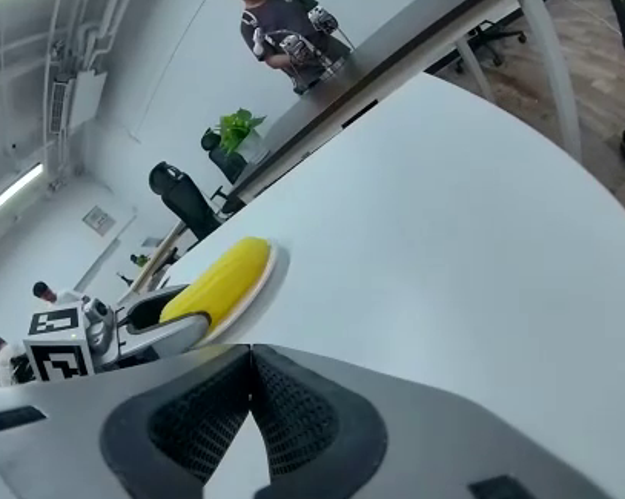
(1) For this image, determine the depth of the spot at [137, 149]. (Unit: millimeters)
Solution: 2916
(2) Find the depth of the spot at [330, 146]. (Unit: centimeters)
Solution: 37.5
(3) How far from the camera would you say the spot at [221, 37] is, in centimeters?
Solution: 178.8
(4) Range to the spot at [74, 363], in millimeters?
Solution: 134
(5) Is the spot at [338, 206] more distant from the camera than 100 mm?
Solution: yes
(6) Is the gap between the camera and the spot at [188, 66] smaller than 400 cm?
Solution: yes
